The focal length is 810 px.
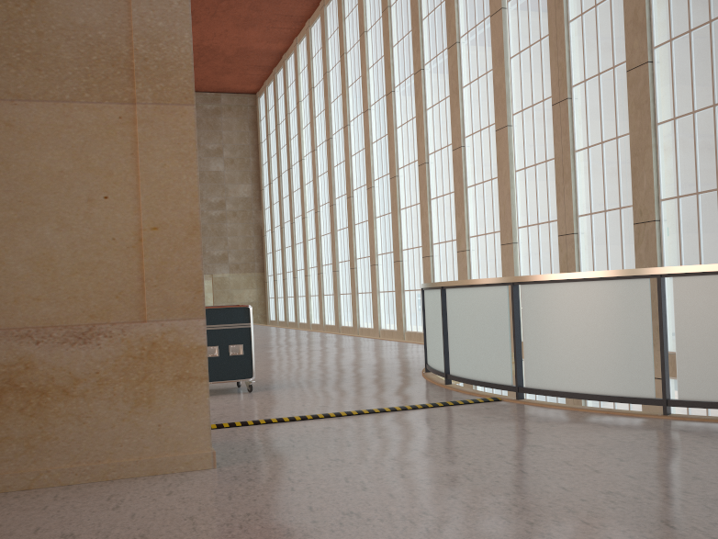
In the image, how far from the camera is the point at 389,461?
7743 millimetres

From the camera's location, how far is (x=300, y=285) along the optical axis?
51.7 metres

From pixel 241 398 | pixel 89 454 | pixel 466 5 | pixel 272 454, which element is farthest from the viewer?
pixel 466 5

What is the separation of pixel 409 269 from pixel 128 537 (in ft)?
90.5

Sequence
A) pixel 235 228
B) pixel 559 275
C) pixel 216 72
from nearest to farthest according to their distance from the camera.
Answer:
pixel 559 275
pixel 216 72
pixel 235 228

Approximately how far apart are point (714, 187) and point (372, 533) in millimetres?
13269

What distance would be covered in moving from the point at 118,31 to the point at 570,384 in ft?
22.3

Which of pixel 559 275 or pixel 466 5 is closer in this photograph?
pixel 559 275

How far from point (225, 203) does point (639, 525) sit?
58.4 metres

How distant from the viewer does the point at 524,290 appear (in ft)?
36.8

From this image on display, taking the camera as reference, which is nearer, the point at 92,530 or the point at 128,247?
the point at 92,530

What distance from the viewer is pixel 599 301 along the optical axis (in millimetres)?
10089

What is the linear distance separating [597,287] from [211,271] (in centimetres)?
5326

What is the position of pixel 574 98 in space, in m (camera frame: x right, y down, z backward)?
(5.57, -4.41, -20.95)

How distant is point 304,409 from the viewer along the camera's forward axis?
11746 mm

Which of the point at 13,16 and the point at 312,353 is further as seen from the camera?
the point at 312,353

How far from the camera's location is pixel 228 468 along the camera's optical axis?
25.7ft

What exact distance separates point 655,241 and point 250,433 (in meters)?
11.5

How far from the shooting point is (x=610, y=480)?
649 cm

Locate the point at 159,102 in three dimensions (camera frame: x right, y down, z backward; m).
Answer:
(-1.90, -1.59, -7.90)

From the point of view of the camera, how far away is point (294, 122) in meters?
51.7

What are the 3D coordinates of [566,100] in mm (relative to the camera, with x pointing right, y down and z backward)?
(5397, -4378, -21022)

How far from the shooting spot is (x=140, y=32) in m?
7.88
